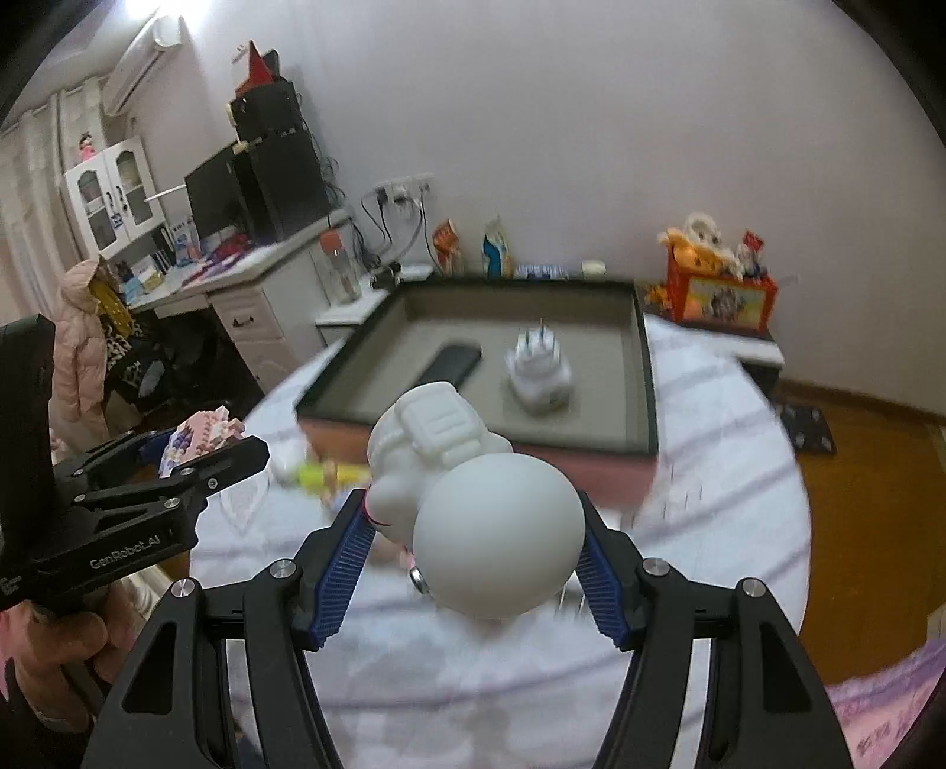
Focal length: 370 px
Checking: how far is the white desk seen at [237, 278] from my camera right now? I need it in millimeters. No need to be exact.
896 mm
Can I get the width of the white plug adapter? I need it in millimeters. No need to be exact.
53 mm
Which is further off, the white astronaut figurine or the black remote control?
the black remote control
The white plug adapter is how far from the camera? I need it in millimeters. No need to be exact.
291 mm
